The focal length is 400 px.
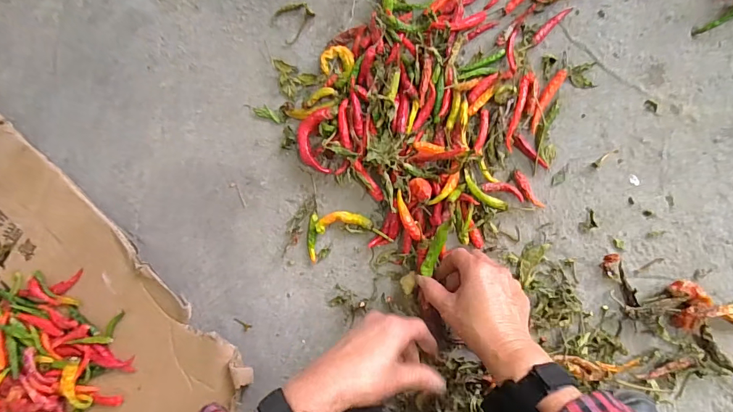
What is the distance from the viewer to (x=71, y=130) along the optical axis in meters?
0.567

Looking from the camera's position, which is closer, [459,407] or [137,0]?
[459,407]

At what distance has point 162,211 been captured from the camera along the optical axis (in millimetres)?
556

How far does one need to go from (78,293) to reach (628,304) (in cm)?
69.8

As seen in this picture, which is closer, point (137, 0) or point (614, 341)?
point (614, 341)

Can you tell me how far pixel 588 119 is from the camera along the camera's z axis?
1.563 ft

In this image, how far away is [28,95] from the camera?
582 mm

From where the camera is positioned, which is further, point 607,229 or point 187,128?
point 187,128

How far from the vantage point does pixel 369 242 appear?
1.673 feet

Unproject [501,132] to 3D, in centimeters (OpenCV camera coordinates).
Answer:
(15.9, -8.7, 47.6)

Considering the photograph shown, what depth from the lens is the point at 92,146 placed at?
22.03 inches

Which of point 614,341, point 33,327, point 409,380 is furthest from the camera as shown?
point 33,327

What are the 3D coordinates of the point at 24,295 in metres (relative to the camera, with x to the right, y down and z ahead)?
(-0.469, 0.123, 0.552)

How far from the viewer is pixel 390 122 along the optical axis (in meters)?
0.483

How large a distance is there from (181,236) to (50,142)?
237mm

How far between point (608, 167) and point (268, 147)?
0.418 meters

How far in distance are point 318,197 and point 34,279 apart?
0.409 metres

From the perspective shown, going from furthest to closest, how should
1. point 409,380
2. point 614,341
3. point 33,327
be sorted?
1. point 33,327
2. point 614,341
3. point 409,380

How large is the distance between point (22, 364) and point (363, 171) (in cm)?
52.2

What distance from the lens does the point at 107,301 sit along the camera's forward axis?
0.540 metres

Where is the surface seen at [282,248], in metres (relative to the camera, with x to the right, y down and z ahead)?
(-0.110, 0.056, 0.529)

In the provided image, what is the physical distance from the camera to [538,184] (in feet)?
1.589

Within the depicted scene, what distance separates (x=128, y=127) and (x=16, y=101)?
186 mm
